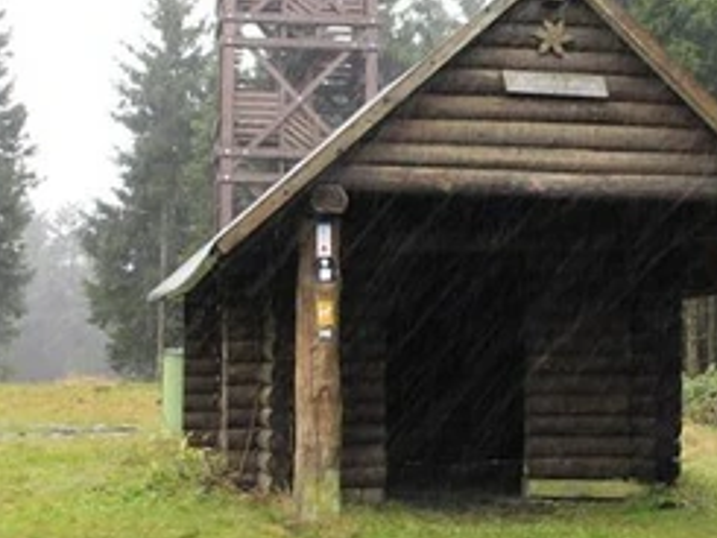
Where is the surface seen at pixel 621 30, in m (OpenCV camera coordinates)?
(2.36, -2.15, 13.94)

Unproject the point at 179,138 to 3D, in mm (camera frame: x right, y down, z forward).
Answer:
(-6408, -4752, 58224)

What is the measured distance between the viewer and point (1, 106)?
6077cm

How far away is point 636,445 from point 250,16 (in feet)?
54.7

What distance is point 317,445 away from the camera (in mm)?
13707

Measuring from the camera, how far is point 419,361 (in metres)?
19.1

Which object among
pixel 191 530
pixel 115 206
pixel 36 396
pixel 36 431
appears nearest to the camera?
pixel 191 530

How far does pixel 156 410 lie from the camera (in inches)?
1212

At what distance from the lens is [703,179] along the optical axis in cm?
1397

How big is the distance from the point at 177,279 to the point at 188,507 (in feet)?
10.4

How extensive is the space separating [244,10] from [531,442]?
16.8 m

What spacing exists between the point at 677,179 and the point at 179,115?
149 feet

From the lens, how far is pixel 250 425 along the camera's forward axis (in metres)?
17.3

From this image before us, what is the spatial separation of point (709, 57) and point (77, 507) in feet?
91.9

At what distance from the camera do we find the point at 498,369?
19036mm

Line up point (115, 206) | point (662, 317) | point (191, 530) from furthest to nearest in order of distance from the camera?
point (115, 206), point (662, 317), point (191, 530)

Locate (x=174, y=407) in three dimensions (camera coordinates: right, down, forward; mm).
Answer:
(-2534, 1926, 22593)

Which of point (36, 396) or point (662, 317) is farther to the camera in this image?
point (36, 396)

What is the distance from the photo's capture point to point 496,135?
13.9 m

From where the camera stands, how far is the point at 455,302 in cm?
1828

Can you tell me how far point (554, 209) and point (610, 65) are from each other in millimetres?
2241

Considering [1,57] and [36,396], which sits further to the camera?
[1,57]
